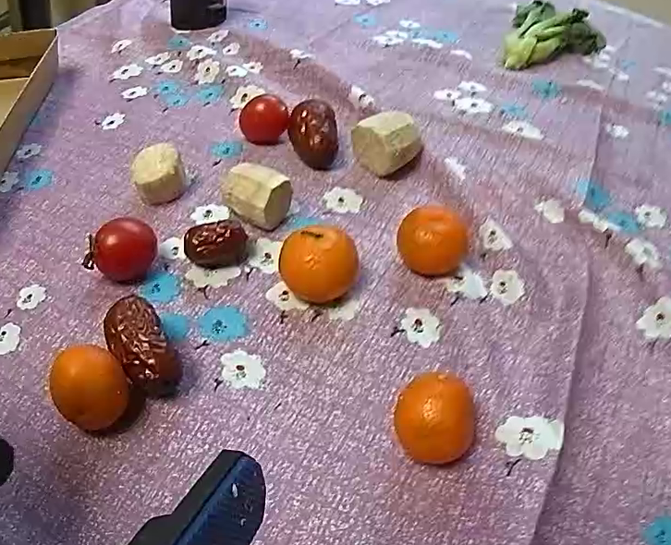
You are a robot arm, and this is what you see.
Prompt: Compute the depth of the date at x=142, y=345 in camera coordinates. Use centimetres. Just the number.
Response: 21.6

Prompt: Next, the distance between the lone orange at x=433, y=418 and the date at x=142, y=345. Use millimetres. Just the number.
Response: 116

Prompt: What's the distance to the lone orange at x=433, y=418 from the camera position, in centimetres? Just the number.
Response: 19.0

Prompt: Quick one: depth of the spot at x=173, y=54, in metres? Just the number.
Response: 0.450

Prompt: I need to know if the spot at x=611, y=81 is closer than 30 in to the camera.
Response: Yes.

